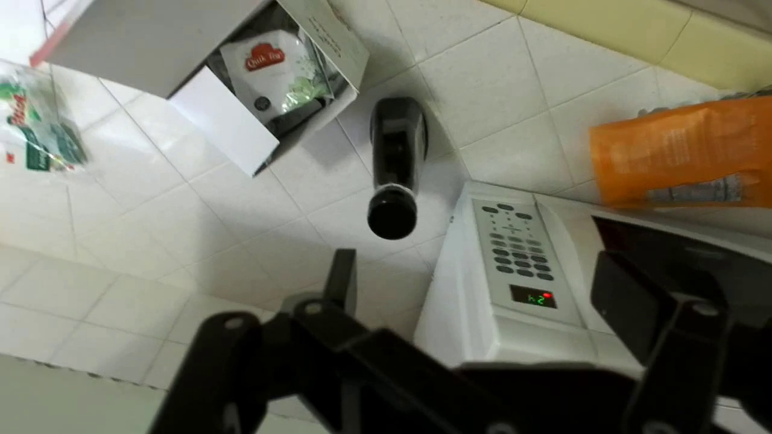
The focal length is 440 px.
Is the open box at <322, 40> down or up from the dark-capped bottle, going by the image?
Up.

When the dark-capped bottle is moved to the white package, does it go right or left in the photo?
Left.

Would the dark-capped bottle turn out too wide for fingers spreading to 70 mm? True or false?
False.

